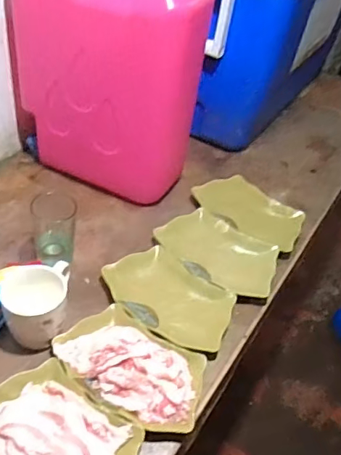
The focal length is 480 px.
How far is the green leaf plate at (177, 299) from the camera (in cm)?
78.5
